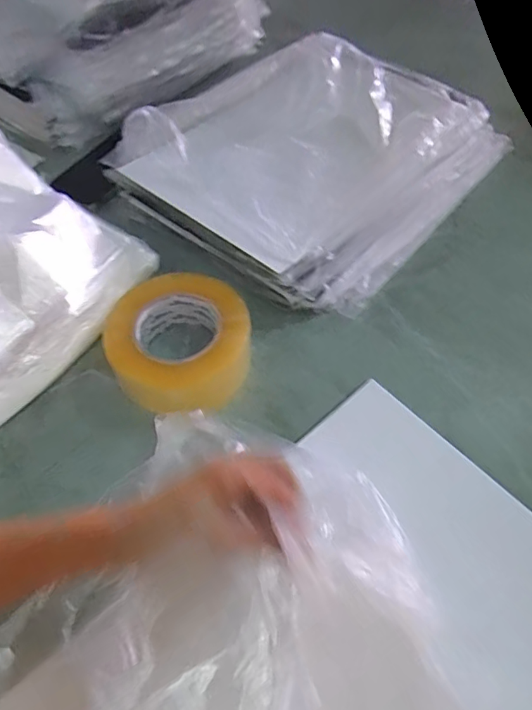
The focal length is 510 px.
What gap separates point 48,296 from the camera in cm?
46.8

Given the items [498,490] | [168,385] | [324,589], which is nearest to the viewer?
[324,589]

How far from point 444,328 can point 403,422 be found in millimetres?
174

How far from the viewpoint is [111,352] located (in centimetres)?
46.3

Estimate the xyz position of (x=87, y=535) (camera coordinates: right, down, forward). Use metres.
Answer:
(-0.106, 0.107, 0.302)

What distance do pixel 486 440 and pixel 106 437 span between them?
351 millimetres

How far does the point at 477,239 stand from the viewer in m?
0.620

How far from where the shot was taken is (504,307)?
1.862ft

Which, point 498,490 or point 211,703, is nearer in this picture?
point 211,703

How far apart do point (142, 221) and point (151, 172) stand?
65 mm

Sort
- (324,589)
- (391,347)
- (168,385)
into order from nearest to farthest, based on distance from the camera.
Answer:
1. (324,589)
2. (168,385)
3. (391,347)

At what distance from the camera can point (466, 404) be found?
490 mm

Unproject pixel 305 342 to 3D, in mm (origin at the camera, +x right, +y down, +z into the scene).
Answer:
(41, -13, 527)

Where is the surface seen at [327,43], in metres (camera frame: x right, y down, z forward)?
(0.089, -0.450, 0.734)

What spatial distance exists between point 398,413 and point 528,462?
0.473 feet

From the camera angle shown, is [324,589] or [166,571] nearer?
[324,589]

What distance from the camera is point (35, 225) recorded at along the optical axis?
19.07 inches

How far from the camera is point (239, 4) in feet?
2.529

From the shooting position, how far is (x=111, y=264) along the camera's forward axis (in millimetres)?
531

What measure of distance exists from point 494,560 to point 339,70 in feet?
2.161

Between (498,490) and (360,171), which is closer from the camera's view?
(498,490)

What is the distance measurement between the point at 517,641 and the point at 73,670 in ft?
0.971

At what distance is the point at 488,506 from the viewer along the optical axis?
375 millimetres
